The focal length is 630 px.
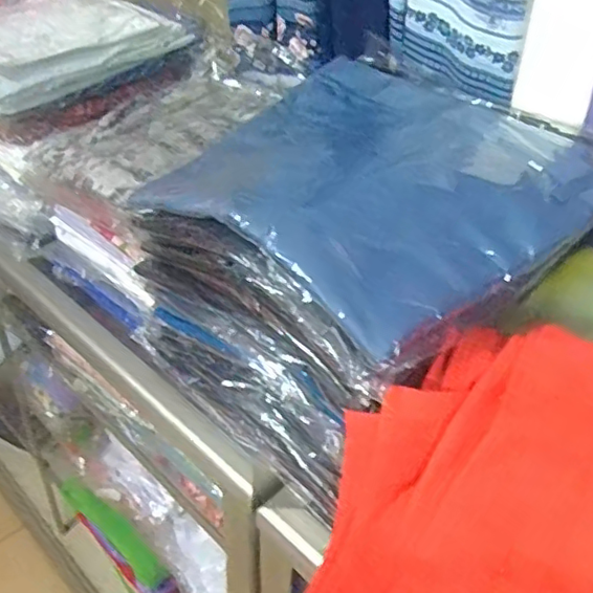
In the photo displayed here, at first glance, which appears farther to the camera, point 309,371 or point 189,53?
point 189,53

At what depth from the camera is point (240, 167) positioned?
0.529 m

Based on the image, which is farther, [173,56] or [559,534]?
[173,56]

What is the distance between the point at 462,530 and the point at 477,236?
7.94 inches

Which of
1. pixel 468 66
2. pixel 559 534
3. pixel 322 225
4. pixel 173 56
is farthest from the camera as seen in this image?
pixel 173 56

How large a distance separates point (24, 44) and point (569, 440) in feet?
2.444

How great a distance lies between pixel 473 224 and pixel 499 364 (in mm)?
103

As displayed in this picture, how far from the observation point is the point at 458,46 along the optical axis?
0.630 meters

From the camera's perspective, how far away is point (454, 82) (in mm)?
657

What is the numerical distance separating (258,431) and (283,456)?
36 mm

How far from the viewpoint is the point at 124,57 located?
81.1 cm

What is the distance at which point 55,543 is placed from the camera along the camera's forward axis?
151.5cm

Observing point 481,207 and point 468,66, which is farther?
point 468,66

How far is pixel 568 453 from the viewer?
1.281 feet

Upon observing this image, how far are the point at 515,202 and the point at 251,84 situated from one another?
1.611 feet

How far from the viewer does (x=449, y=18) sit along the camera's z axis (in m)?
0.623

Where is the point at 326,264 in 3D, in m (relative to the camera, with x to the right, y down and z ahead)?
(0.020, -0.021, 0.419)

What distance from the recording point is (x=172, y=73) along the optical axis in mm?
898

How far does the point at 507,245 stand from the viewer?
454 mm

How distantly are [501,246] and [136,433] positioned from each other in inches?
23.50

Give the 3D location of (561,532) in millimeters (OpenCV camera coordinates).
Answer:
(151, 135, 364)

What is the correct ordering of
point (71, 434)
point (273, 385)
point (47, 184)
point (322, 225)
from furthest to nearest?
1. point (71, 434)
2. point (47, 184)
3. point (273, 385)
4. point (322, 225)

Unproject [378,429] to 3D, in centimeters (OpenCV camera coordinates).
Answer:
(5.5, 8.9, 42.5)
